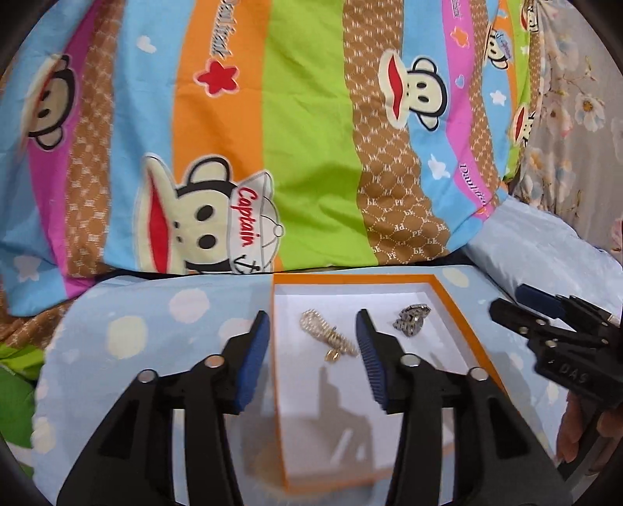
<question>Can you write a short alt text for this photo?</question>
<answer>Black gripper jaws reach toward a white tray with an orange edge holding small metallic items, in front of a colorful cartoon-print fabric.</answer>
<question>Along the viewing direction, how far away is the orange-rimmed tray at (435, 350)? Answer in centimeters.</question>
<answer>About 22.1 cm from the camera.</answer>
<question>Tell which is farther away: the spot at (390, 160) or the pale blue spotted bed sheet at (136, 323).</question>
<answer>The spot at (390, 160) lies farther out.</answer>
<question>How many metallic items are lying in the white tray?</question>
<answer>There are two metallic items in the tray.</answer>
<question>Which of these is closer to the viewer: the spot at (155, 118) or the spot at (451, 157)?</question>
<answer>The spot at (155, 118), it seems.</answer>
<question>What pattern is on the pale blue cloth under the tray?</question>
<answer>Pale polka dots</answer>
